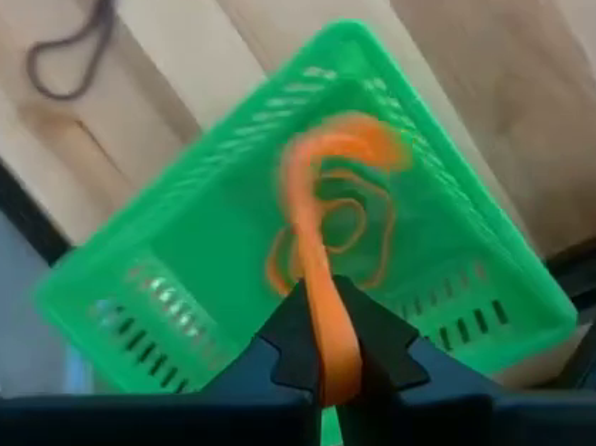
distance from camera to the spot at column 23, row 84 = 19.9 centimeters
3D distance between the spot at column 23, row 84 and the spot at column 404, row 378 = 20.9 centimeters
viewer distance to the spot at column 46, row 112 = 20.2 centimeters
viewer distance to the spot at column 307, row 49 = 11.9 centimeters
